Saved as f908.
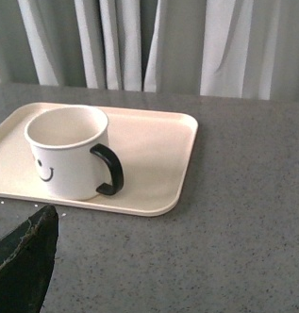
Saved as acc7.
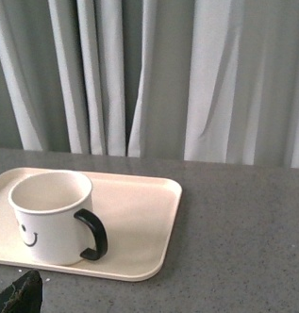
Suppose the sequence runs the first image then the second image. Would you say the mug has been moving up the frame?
no
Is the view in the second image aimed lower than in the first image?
no
